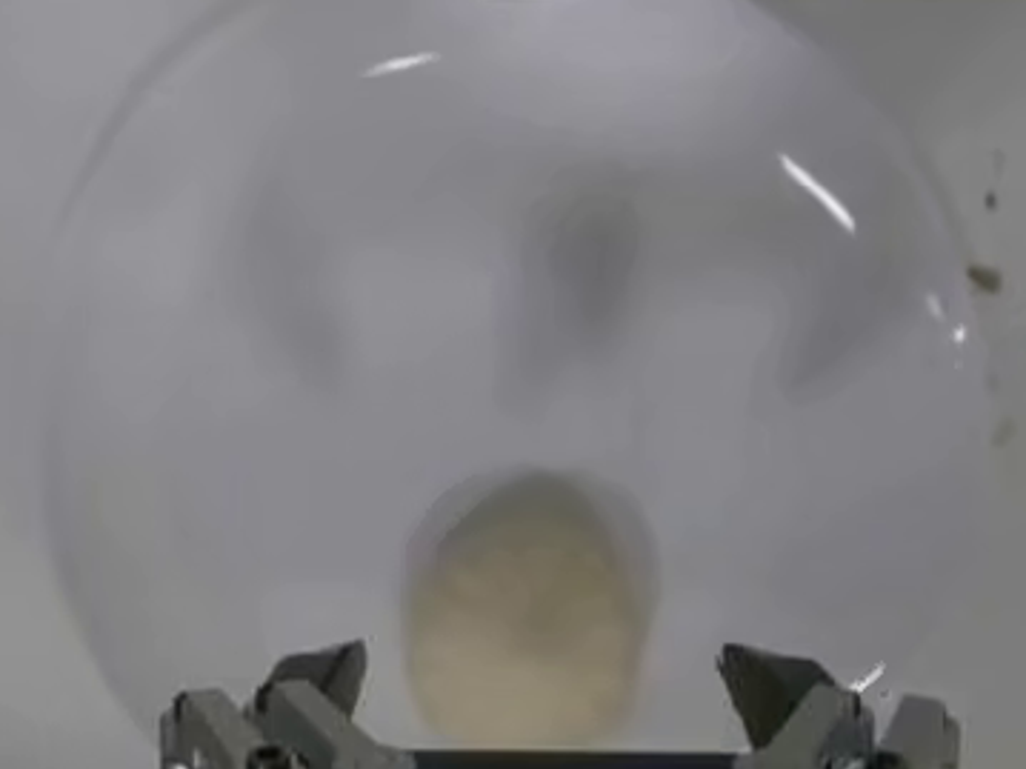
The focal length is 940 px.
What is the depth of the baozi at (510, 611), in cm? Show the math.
Real span ≈ 8.2 cm
Opposite edges: (410, 611), (647, 611)
Apparent span = 647 − 410 = 237 px
Depth = focal length × real span / apparent span = 940 × 8.2 / 237 = 32.5 cm
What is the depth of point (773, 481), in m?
0.327
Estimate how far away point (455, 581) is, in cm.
32.1
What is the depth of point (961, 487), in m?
0.322
